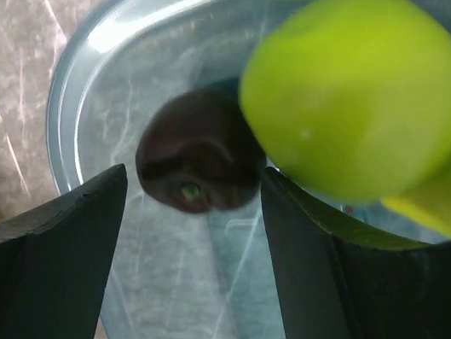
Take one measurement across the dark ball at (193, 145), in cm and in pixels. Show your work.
Physical size ≈ 5.4 cm
Opposite edges: (175, 98), (218, 209)
Apparent size = √((218 - 175)² + (209 - 98)²) = 119 px
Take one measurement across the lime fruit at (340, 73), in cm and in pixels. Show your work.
Physical size ≈ 7.1 cm
Opposite edges: (292, 16), (428, 176)
Apparent size = √((428 - 292)² + (176 - 16)²) = 210 px
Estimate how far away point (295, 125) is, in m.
0.112
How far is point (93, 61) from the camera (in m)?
0.211
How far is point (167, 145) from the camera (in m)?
0.142
